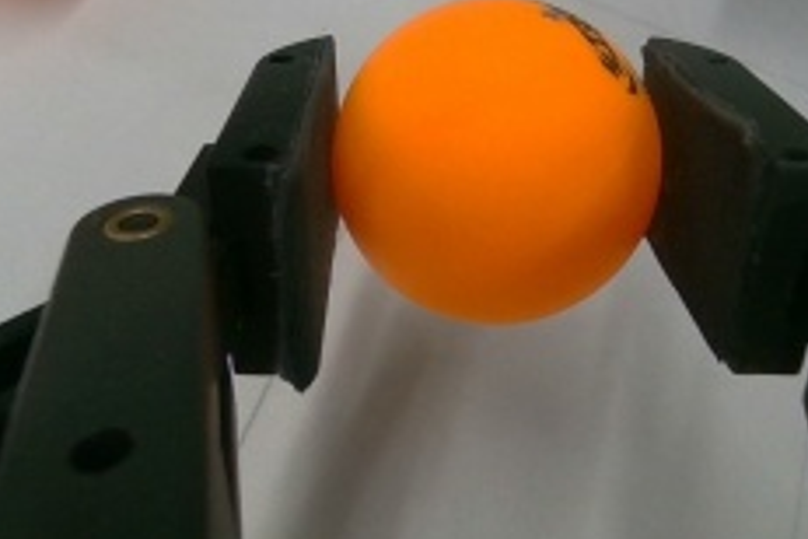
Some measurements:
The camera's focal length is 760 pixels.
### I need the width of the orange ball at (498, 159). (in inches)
1.3

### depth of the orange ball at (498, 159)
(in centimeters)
7.0

